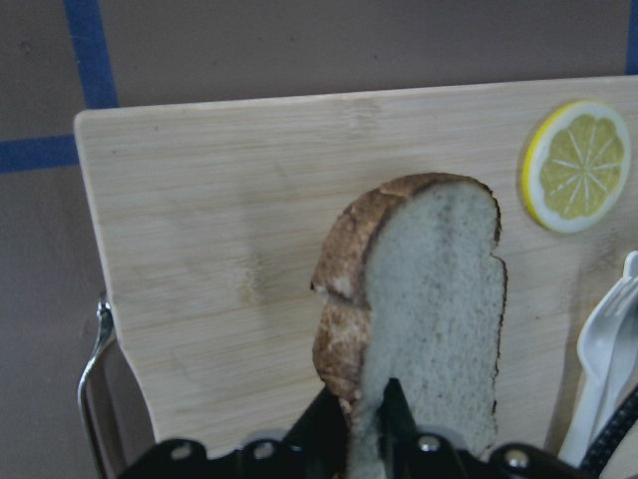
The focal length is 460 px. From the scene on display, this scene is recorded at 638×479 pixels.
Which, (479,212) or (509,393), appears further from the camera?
(509,393)

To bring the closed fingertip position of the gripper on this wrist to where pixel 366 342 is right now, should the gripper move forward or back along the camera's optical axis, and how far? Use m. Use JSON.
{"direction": "back", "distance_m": 0.025}

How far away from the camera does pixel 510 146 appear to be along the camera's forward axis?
0.630ft

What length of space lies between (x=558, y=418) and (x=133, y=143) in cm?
24.7

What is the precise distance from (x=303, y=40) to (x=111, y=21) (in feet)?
0.210

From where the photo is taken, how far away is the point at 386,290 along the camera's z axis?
0.137 m

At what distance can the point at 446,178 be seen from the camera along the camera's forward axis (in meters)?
0.148

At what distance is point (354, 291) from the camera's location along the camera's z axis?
132 mm

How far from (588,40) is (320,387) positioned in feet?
0.633

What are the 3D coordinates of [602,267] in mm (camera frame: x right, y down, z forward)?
(139, 14, 229)

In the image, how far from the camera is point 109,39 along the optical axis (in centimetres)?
14.9

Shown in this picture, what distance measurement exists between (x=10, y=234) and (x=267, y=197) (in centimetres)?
8.6

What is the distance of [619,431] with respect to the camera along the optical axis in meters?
0.247

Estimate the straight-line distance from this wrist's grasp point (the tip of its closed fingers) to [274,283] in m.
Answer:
0.052

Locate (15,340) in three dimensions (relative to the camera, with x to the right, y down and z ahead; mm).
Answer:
(-108, 36, 163)

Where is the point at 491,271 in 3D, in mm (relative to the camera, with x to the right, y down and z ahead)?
(63, 12, 172)

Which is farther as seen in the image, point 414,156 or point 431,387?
point 414,156

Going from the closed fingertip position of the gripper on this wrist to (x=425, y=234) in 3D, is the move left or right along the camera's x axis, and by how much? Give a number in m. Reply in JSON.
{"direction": "right", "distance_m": 0.021}

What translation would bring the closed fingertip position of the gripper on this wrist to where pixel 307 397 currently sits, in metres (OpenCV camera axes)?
(-0.017, 0.007, 0.030)

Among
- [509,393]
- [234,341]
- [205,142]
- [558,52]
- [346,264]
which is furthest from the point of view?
[509,393]

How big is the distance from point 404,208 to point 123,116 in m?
0.091

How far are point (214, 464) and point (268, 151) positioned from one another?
99 millimetres

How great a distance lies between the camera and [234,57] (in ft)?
0.531

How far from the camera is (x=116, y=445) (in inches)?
7.26

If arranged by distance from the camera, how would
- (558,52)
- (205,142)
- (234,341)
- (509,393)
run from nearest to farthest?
(205,142) → (234,341) → (558,52) → (509,393)

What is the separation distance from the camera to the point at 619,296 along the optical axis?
0.230 metres

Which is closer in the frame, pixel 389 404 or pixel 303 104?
pixel 389 404
